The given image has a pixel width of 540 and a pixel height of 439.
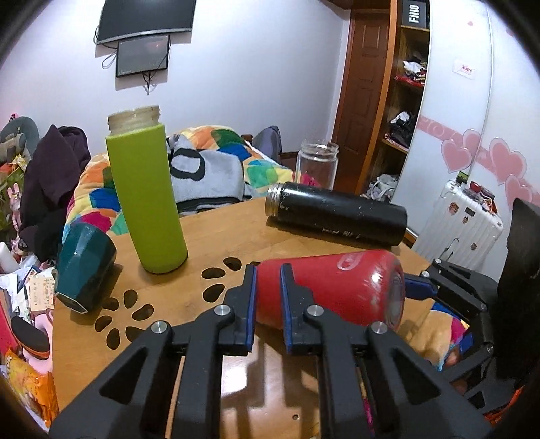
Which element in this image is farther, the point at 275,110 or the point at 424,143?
the point at 275,110

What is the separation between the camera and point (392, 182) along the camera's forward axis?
149.1 centimetres

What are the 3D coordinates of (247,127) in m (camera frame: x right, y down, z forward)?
(-0.213, -0.864, 1.837)

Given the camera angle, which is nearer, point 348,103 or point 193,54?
point 193,54

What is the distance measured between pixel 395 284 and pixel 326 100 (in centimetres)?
257.0

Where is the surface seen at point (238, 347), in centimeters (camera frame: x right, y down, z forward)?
(-1.2, 5.0, 6.8)

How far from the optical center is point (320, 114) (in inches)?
87.14

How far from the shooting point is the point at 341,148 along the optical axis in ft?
7.727

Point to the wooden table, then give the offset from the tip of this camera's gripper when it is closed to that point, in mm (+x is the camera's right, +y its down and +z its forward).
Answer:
(236,233), offset (-48, -13, 165)

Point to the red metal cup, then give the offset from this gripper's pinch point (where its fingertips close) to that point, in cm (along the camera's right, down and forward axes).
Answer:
[332,292], offset (3.3, 0.4, -3.0)

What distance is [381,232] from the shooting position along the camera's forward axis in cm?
26.3

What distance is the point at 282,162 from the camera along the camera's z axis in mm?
2233

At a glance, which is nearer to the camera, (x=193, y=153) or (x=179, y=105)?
(x=193, y=153)

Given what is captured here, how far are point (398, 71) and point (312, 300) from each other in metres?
1.736

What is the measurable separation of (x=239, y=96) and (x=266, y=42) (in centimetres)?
61.4

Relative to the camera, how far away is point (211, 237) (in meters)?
0.284

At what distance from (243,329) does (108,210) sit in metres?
0.606

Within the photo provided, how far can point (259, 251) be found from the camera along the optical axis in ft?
0.876

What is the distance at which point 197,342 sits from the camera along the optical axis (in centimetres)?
6.1
